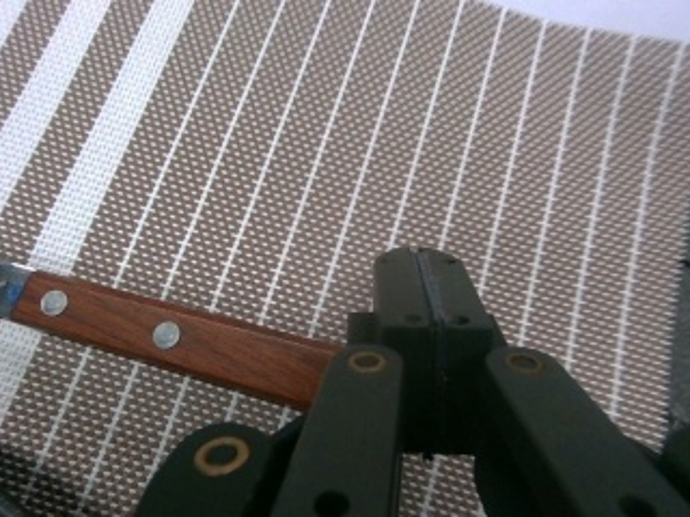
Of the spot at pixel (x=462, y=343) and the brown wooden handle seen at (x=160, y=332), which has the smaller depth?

The spot at pixel (x=462, y=343).

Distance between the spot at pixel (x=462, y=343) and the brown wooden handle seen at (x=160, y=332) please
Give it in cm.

6.9 cm.

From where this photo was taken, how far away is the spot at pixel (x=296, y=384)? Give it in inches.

4.2 in.

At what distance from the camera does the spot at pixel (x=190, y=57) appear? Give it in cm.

13.7 cm.

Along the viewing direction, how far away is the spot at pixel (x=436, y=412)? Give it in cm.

7.7 cm.

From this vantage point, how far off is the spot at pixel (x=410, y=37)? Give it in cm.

13.8 cm.

